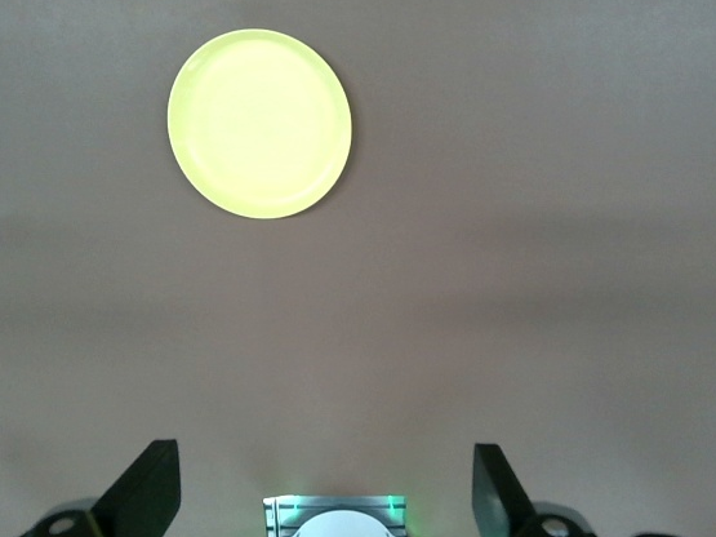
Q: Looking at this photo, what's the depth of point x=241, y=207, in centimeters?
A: Approx. 53.8 cm.
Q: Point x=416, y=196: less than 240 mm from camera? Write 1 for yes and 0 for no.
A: 0
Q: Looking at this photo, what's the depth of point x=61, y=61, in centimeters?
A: Approx. 49.9 cm.
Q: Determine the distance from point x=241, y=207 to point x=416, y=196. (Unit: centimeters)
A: Approx. 18.8 cm.
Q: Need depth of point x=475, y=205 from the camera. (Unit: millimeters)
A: Approx. 544 mm.
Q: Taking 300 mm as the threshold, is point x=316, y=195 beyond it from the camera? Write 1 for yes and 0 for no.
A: 1
